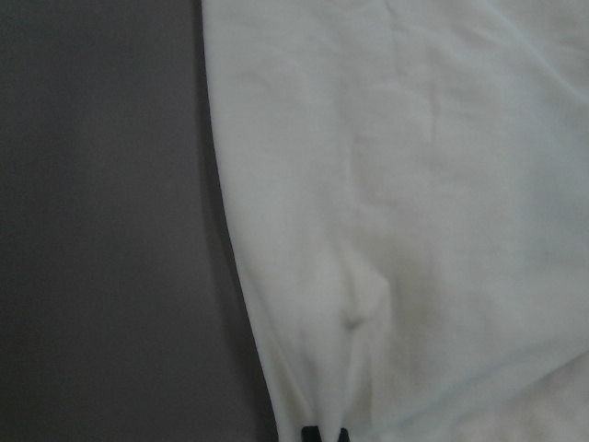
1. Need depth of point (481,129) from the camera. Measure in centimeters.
around 21.8 centimeters
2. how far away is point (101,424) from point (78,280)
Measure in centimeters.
around 5.8 centimeters
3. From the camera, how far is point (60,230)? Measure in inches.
around 6.9 inches
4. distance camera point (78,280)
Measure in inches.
around 6.9 inches
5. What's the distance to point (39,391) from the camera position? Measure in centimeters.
around 16.8 centimeters
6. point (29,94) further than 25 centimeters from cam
nope
